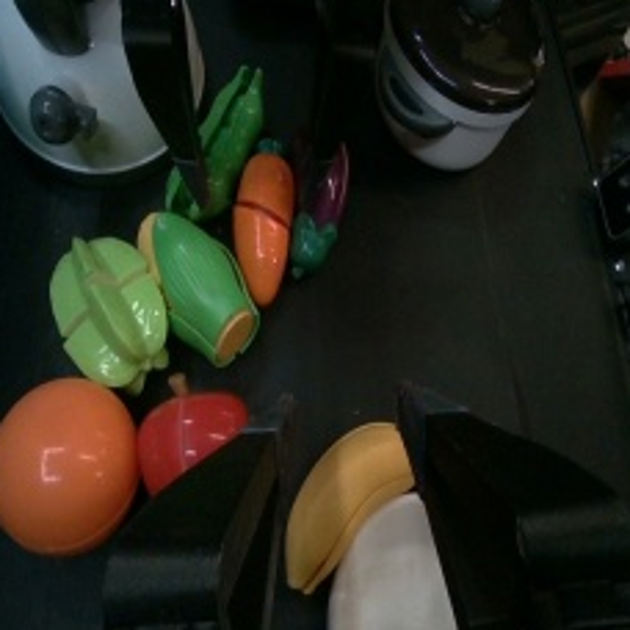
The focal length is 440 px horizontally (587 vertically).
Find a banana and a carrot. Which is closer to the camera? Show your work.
Banana: pixel (371, 465), depth ~ 22.0 cm
Carrot: pixel (263, 203), depth ~ 24.6 cm
Compare the depths: 22.0 < 24.6
Answer: banana
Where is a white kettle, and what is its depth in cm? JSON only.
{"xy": [62, 75], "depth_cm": 22.0}
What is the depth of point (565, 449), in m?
0.28
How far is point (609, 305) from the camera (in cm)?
32.0
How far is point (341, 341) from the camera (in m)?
0.27
